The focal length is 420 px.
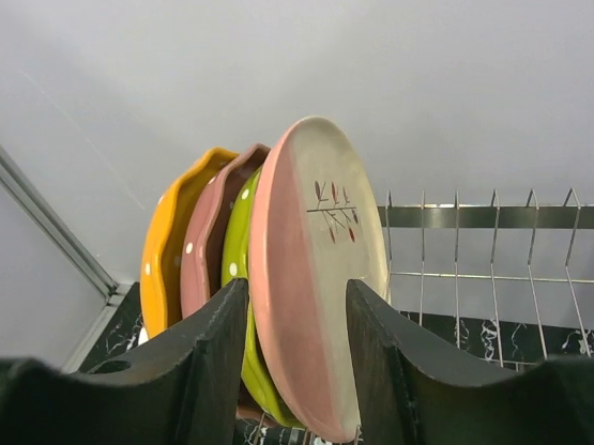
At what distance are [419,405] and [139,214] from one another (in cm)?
72.9

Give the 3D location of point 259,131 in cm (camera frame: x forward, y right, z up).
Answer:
(53.0, -4.7, 11.4)

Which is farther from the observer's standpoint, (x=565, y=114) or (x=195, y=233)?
(x=565, y=114)

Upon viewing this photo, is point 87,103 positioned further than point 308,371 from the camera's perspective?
Yes

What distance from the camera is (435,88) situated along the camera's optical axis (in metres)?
0.431

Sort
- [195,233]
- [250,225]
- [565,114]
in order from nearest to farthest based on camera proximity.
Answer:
[250,225] < [195,233] < [565,114]

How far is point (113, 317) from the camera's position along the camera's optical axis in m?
0.865

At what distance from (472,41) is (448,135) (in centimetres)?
10.5

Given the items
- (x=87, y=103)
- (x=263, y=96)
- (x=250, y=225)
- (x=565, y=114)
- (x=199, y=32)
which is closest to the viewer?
(x=250, y=225)

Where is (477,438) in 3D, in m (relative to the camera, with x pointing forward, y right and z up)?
(0.050, 0.022, -0.026)

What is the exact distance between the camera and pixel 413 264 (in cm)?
63.5

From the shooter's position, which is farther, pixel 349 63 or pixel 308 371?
pixel 349 63

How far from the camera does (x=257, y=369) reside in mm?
216

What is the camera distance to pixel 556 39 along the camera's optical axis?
14.53 inches

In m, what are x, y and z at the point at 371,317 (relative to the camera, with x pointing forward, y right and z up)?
(0.105, 0.019, -0.024)

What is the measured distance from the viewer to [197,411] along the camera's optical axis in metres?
0.077

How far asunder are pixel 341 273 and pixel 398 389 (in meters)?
0.207

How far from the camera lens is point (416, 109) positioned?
0.453 m

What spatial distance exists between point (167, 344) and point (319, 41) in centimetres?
40.3

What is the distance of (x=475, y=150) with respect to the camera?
0.469 m

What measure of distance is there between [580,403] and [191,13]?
1.609 feet

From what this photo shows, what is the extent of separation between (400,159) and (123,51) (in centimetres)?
35.3

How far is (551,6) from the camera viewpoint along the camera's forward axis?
13.91 inches
